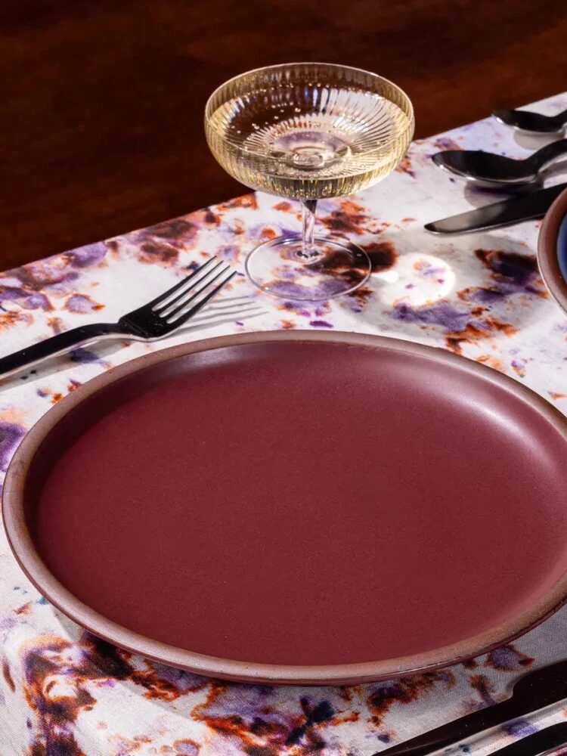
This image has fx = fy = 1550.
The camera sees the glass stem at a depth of 80.3 cm.
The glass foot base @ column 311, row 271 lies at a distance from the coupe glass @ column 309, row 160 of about 6.8 cm.
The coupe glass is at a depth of 82.6 cm.
